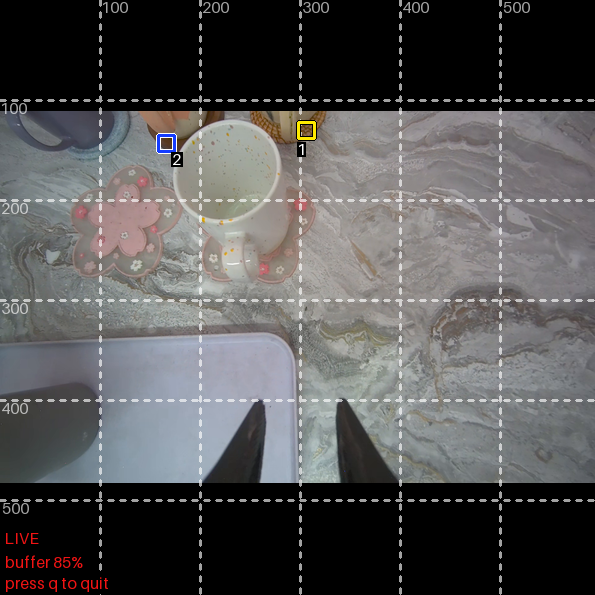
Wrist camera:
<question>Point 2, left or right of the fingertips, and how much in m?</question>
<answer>0.18 meters left</answer>
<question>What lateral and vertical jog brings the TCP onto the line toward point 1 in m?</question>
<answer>0.01 meters right, then 0.14 meters up</answer>
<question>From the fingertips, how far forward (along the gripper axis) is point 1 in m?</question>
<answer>around 0.28 meters</answer>
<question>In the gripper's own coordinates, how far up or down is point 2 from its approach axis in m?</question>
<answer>0.13 meters up</answer>
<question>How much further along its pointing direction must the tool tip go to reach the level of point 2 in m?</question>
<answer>around 0.29 meters</answer>
